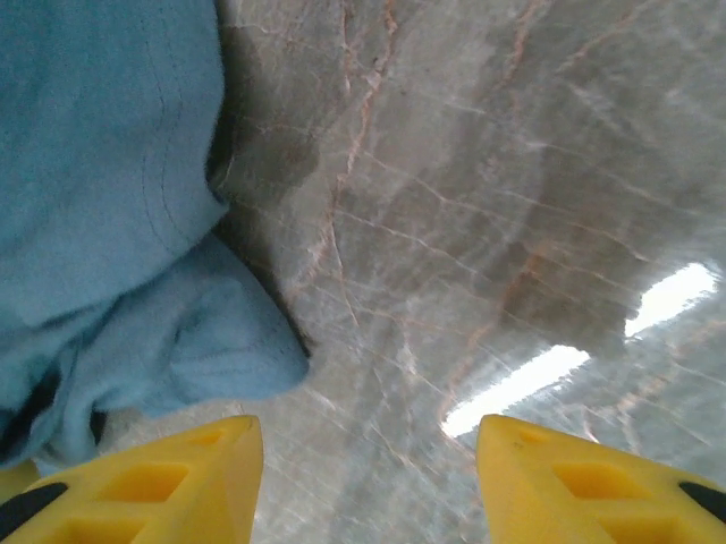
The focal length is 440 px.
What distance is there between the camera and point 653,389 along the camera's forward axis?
0.10 m

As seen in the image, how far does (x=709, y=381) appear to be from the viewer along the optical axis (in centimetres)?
9.6

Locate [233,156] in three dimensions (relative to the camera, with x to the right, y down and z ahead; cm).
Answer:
(-3.6, -3.0, 11.8)

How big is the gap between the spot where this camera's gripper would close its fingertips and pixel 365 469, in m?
0.06

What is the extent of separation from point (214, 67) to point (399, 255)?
63 mm

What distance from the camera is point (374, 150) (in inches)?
4.06

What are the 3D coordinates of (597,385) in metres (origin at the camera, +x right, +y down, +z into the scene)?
(0.055, 0.028, 0.106)

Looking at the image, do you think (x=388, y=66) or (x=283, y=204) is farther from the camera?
(x=283, y=204)

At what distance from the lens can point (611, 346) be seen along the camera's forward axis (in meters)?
0.10

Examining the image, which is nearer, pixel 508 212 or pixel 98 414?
pixel 508 212

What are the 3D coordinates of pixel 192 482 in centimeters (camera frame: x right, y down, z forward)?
(-2.6, 3.1, 6.4)

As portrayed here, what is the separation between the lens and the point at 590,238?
0.09 metres

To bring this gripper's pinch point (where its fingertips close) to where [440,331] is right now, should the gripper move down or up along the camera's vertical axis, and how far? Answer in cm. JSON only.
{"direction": "up", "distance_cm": 1.9}

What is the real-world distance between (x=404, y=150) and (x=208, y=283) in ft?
0.21

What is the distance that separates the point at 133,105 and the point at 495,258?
0.10 m

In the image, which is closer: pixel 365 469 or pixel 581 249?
pixel 581 249

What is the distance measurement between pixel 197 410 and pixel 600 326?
141 millimetres

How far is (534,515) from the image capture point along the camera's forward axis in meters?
0.06

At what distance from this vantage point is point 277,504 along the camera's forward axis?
6.80 inches

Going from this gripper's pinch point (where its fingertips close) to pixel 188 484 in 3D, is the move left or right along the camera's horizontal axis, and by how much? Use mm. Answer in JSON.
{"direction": "left", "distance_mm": 26}

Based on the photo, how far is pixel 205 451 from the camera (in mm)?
74

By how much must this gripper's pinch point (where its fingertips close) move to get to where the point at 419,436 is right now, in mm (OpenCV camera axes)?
(15, 15, 39)

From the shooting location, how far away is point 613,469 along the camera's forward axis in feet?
0.23

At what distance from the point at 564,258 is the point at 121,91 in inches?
4.45

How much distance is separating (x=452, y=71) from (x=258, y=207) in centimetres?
6.1

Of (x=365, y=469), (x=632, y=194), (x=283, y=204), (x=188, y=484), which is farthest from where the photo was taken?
(x=365, y=469)

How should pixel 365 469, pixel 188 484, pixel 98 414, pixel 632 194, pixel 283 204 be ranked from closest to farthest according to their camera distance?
pixel 188 484, pixel 632 194, pixel 283 204, pixel 365 469, pixel 98 414
